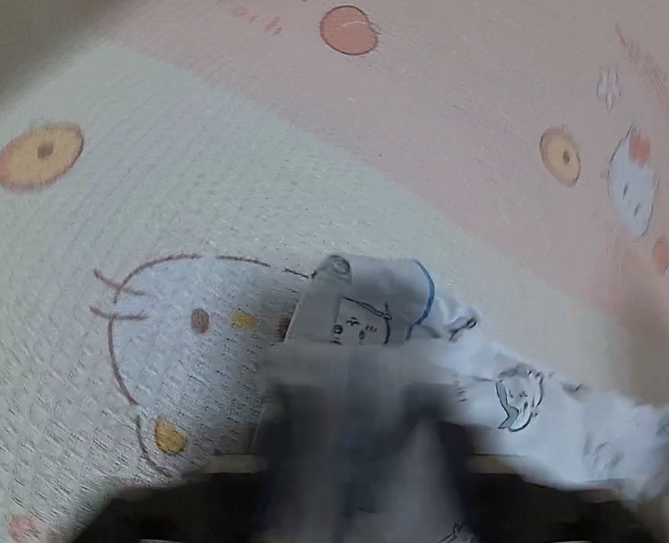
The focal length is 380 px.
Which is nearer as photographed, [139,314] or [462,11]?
[139,314]

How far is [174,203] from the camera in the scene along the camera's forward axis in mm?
202

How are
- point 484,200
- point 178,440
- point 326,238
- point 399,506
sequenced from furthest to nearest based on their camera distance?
point 484,200, point 326,238, point 178,440, point 399,506

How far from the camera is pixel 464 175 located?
0.317 metres

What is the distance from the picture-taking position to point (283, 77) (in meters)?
0.295

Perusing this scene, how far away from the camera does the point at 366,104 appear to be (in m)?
0.314

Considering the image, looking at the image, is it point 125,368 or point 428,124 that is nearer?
point 125,368

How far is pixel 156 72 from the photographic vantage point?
0.819 feet

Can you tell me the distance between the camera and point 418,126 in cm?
32.6

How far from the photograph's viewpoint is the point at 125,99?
226 millimetres

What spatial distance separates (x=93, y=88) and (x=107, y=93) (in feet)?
0.046

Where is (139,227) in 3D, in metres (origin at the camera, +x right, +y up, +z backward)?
(-0.106, 0.025, -0.186)

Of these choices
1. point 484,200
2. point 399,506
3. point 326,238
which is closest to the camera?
point 399,506

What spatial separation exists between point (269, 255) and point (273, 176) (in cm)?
6.2

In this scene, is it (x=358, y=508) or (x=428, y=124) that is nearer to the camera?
(x=358, y=508)

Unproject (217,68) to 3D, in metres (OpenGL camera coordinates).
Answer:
(-0.100, 0.170, -0.273)

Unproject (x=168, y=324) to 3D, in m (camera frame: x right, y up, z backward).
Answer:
(-0.079, -0.024, -0.165)

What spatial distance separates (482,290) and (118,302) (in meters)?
0.228

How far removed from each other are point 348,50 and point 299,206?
20.8 centimetres

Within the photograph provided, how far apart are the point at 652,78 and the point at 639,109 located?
0.059m

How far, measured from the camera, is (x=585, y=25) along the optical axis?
324 millimetres

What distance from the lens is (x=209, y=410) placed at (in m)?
0.152

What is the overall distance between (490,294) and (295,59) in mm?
264
